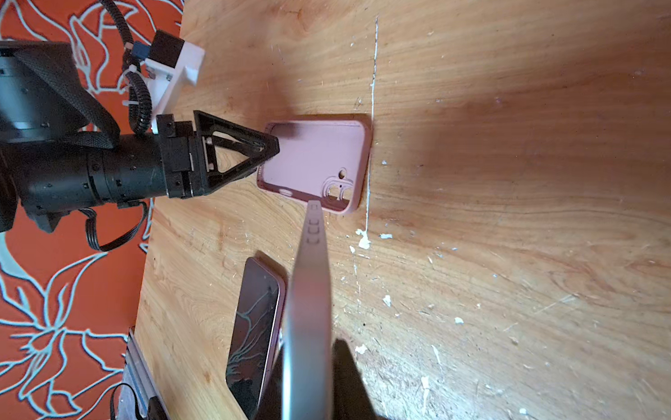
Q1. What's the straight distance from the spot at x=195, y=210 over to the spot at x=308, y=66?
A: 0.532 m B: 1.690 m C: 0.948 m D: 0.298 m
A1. D: 0.298 m

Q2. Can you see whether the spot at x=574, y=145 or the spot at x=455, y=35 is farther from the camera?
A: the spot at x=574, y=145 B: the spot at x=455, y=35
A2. B: the spot at x=455, y=35

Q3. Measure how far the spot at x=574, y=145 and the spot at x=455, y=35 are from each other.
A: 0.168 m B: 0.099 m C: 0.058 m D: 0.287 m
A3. B: 0.099 m

